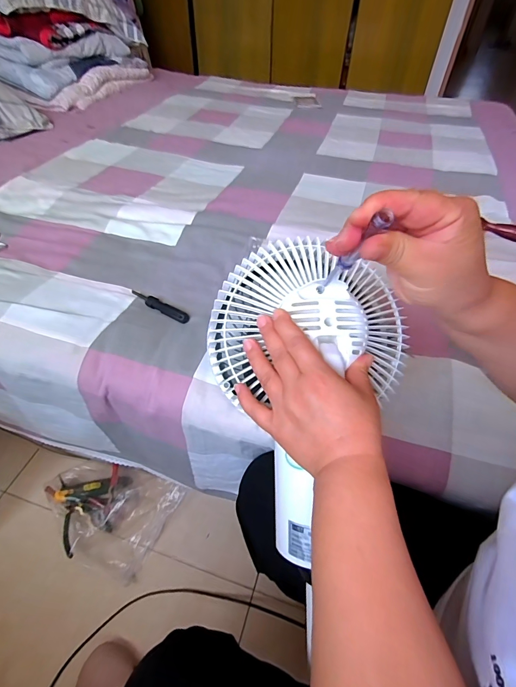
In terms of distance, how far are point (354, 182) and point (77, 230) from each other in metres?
0.679

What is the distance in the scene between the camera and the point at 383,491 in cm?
24.4

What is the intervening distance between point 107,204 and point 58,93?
2.549ft

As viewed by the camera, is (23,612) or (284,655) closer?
(284,655)

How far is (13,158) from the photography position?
0.946m

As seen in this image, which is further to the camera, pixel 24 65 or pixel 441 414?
pixel 24 65

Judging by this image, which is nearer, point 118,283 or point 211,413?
point 211,413

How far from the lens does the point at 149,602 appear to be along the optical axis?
2.089 feet

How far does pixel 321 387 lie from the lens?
0.283 meters

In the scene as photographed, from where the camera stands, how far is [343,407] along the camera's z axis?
0.898 feet

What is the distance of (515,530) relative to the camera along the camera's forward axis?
0.203 meters

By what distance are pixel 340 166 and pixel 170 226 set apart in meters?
0.571

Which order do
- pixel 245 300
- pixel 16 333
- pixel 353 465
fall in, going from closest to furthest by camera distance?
pixel 353 465 → pixel 245 300 → pixel 16 333

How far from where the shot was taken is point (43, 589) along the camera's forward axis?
631 millimetres

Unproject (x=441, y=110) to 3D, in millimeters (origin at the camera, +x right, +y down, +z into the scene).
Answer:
(745, -943, 1423)

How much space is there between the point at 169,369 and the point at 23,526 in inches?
22.33

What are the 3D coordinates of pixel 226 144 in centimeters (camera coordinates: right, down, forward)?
(-9.9, -62.5, 109.8)

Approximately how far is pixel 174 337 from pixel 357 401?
1.009 ft

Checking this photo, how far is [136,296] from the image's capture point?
0.593 m

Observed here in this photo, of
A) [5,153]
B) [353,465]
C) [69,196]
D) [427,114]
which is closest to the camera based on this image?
[353,465]

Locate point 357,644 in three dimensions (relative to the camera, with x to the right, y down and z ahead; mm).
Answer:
(51, 156, 181)

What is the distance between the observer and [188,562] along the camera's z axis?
68.9 cm

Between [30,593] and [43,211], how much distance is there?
0.756 metres
